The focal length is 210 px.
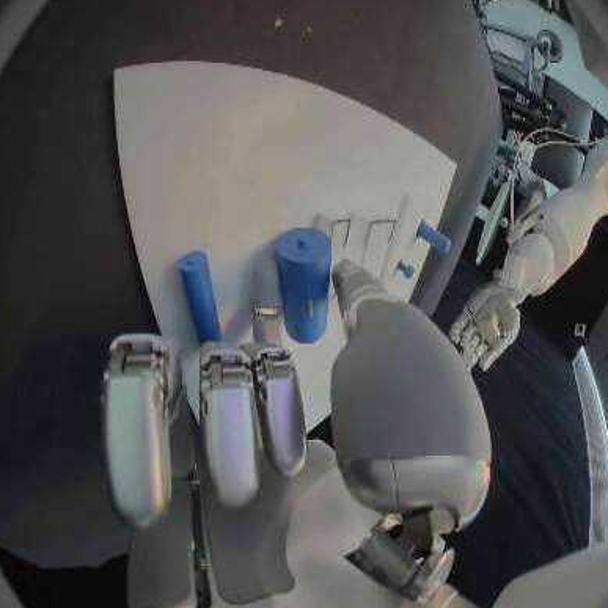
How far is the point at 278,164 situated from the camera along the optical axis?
0.341ft

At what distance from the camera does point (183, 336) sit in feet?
0.373

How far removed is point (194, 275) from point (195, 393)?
0.278 ft

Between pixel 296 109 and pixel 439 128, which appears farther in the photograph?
pixel 439 128

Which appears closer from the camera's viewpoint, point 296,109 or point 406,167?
point 296,109

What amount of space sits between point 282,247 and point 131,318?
89mm

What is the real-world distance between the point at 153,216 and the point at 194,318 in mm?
45

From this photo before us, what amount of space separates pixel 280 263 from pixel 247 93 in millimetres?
73

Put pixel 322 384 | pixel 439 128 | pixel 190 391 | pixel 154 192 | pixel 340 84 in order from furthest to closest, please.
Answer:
pixel 322 384
pixel 439 128
pixel 190 391
pixel 340 84
pixel 154 192

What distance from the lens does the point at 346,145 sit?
124 millimetres

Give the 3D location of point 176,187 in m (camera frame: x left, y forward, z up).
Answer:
(0.055, 0.079, 0.041)

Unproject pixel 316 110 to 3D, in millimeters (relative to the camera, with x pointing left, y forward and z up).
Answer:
(-7, 100, 86)

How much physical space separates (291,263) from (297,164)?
0.149 ft

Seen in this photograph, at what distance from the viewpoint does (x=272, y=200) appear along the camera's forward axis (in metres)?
0.112

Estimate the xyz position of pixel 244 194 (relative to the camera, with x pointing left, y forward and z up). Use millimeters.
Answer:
(30, 100, 45)

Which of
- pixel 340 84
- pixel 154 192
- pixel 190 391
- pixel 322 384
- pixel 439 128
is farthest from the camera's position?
pixel 322 384

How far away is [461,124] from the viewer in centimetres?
21.6

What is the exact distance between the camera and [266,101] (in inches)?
3.29

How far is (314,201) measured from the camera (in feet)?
0.429

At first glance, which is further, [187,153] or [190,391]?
[190,391]

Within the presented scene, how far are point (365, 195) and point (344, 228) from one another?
28mm

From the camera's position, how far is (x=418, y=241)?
0.265 meters

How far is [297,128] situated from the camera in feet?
0.327
